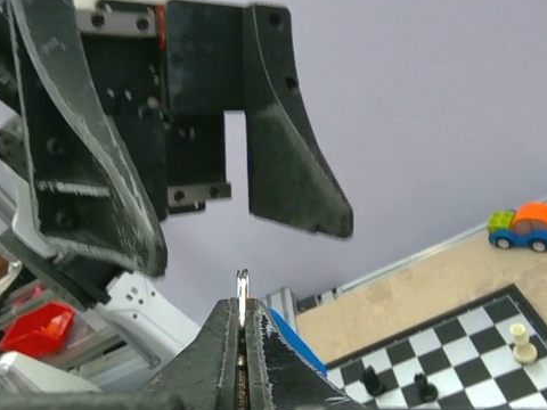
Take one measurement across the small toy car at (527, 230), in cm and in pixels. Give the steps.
Physical size ≈ 6.1 cm
Edge pixels: (527, 204), (527, 246)
Apparent size = 246 - 204 = 42 px
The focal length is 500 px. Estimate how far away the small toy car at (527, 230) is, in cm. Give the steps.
Depth = focal length * physical size / apparent size = 500 * 6.1 / 42 = 72.6 cm
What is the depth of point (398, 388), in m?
0.645
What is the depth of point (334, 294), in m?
0.898
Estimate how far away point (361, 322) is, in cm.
78.5
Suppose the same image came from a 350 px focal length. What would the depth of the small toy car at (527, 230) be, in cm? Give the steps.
Depth = focal length * physical size / apparent size = 350 * 6.1 / 42 = 50.8 cm
